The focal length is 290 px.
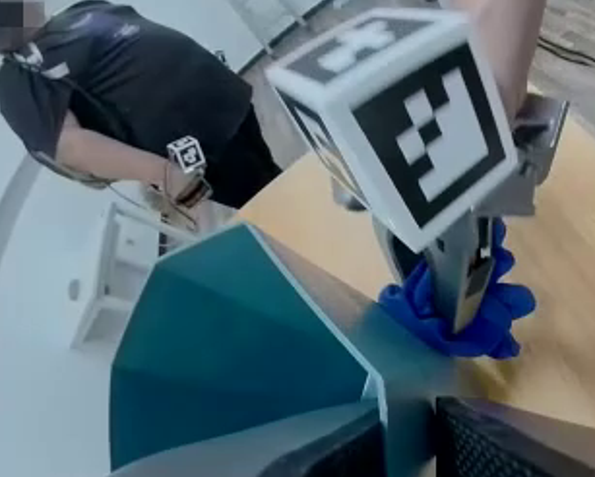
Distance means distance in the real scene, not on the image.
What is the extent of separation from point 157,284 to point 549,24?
224.6 cm

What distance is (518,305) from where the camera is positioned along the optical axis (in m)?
0.18

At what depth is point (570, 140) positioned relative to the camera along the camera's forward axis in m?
0.29

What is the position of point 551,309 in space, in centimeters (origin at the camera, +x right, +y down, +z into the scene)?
(28.3, 8.3, 24.4)

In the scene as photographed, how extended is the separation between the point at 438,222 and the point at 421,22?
0.248ft

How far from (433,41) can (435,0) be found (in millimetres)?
2833

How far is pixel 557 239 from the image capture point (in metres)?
0.26

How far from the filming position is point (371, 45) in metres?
0.09

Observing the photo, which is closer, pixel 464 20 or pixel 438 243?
pixel 464 20

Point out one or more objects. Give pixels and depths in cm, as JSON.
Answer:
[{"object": "tabletop", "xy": [584, 322], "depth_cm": 21.1}]

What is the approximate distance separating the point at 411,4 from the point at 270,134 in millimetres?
1676

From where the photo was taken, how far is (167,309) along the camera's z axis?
209 millimetres

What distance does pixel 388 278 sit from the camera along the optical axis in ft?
1.38

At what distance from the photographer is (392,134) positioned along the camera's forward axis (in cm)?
8.8

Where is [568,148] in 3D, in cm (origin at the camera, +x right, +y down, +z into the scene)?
(36.5, -14.2, 28.6)

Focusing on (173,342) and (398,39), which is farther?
(173,342)

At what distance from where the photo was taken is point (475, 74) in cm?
8.1

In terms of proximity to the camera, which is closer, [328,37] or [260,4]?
[328,37]
